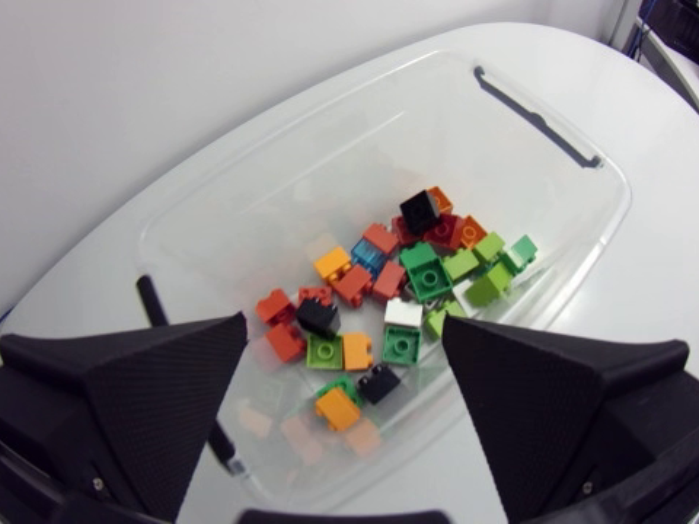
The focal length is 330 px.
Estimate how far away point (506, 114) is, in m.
0.22
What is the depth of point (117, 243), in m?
0.39
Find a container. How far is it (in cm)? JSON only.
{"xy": [257, 191], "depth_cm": 21.7}
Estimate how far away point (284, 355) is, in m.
0.27
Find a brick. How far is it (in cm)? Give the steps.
Location: (401, 277)
Opposite edges: (380, 299), (400, 265)
Apparent size = √((400 - 380)² + (299 - 265)²) = 39 px
Actual size ≈ 3.6 cm
Depth = focal length × actual size / apparent size = 330 × 3.6 / 39 = 30.5 cm
